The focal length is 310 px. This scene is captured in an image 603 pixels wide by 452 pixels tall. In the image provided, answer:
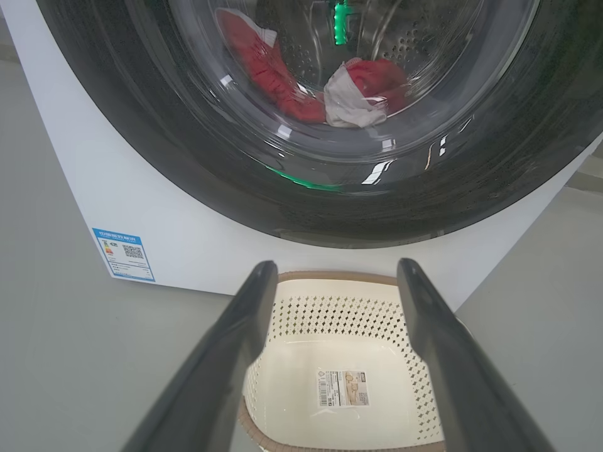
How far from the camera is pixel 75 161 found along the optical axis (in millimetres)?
378

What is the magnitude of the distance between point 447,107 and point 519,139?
0.270 ft

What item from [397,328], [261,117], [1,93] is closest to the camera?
[261,117]

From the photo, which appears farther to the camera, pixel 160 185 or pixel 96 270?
pixel 96 270

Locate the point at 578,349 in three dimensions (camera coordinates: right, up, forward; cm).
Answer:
(55.5, -25.1, 54.6)

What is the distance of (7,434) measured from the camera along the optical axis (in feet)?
1.27

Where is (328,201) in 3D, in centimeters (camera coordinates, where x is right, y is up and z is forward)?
(2.9, 2.6, 32.9)

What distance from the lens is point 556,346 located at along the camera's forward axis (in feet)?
1.79

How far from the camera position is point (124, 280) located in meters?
0.56

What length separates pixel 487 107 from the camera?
0.26 meters

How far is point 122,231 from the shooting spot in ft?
1.50

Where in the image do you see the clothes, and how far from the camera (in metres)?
[274,82], 0.354 metres

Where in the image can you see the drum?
(412, 40)

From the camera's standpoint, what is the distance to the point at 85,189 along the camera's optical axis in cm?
40.9

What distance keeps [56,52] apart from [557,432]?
81.1cm

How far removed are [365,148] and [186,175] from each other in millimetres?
194

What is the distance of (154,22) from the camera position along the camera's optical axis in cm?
26.0

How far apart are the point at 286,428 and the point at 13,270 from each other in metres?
0.53

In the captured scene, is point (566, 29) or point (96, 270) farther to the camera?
point (96, 270)
